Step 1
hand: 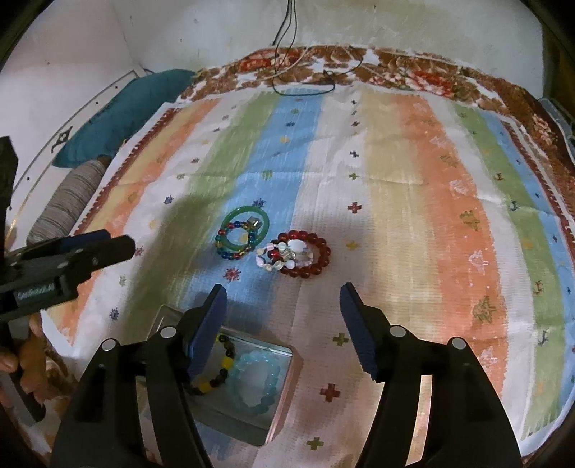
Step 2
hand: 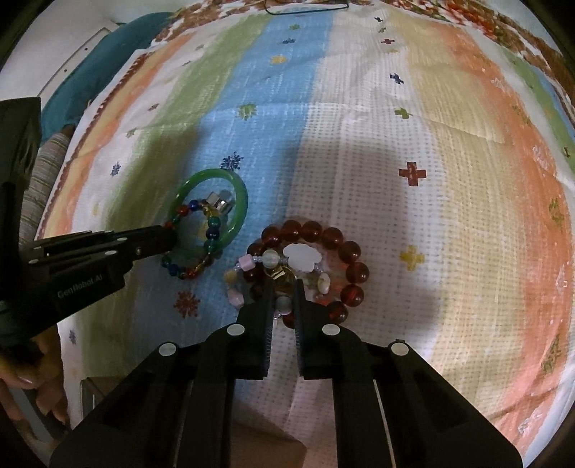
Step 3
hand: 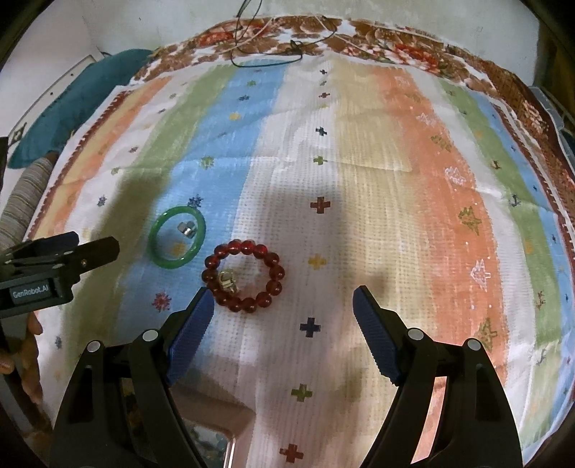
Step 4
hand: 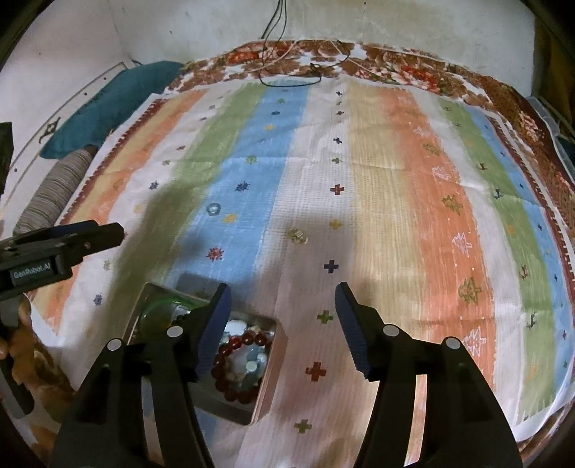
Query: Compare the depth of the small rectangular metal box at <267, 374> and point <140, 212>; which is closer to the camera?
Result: The small rectangular metal box at <267, 374> sits closer.
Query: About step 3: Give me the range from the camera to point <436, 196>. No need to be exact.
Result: The camera is 214 millimetres from point <436, 196>.
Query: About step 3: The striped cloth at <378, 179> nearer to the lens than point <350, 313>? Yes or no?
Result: No
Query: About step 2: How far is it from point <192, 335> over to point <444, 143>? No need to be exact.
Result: Roughly 241 millimetres in a straight line.
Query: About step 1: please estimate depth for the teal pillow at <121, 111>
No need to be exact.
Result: The camera is 563 millimetres from the teal pillow at <121, 111>.
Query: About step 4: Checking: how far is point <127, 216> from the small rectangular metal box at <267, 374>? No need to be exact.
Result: roughly 356 millimetres
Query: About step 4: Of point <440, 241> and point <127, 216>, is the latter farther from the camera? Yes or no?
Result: Yes
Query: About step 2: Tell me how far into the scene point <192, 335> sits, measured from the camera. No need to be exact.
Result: About 135 millimetres.
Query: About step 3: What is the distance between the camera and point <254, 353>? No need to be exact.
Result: It's roughly 161 millimetres from the lens.
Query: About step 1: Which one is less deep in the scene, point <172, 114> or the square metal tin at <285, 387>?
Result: Going with the square metal tin at <285, 387>.
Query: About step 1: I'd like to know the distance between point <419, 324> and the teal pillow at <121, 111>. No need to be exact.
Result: Straight line: 1021 millimetres.
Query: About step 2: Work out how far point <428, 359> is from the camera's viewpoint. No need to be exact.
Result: Estimated at 97 millimetres.
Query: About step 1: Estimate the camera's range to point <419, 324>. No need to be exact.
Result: 196 millimetres, roughly.
